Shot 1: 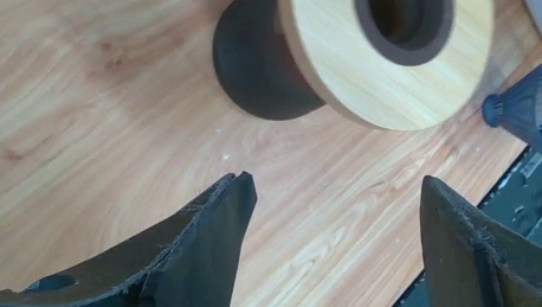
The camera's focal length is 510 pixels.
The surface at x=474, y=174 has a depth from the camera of 44.5 cm.
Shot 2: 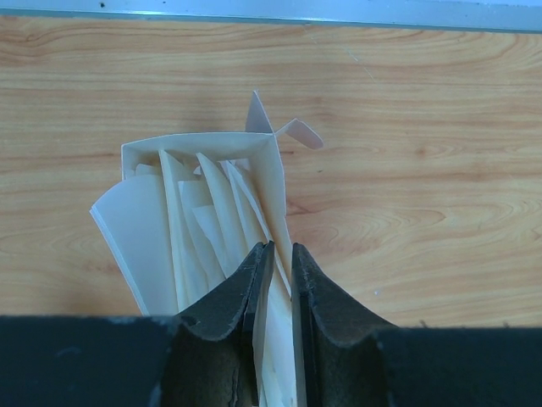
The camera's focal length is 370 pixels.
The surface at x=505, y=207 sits 29.1 cm from the camera.
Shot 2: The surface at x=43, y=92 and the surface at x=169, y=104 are 8.1 cm apart.
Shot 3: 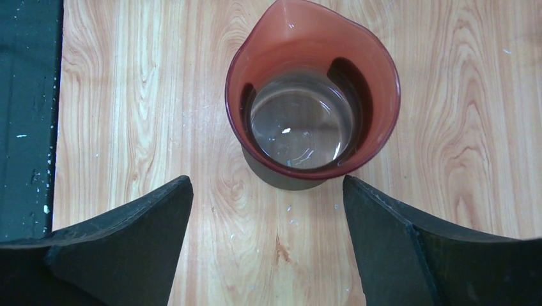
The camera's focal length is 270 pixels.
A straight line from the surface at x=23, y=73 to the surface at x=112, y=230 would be 27.0 cm long.
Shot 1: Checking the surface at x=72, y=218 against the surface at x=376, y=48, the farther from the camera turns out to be the surface at x=72, y=218.
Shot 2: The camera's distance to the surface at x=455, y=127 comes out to 28.7 cm.
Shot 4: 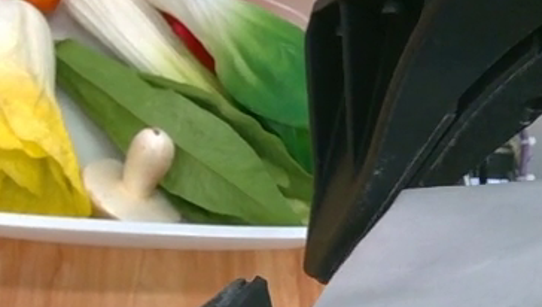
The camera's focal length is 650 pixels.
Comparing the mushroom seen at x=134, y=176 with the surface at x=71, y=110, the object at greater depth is the surface at x=71, y=110.
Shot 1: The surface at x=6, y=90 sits 29.1 cm from the camera.
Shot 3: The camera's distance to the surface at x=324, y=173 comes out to 12.0 cm.
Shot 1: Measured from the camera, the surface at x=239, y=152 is 34.9 cm away.
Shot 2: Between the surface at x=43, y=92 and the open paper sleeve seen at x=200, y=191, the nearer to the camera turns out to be the open paper sleeve seen at x=200, y=191.
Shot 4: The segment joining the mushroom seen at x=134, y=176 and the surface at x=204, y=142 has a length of 5.5 cm.
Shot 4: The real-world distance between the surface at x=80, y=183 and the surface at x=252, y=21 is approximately 17.9 cm.
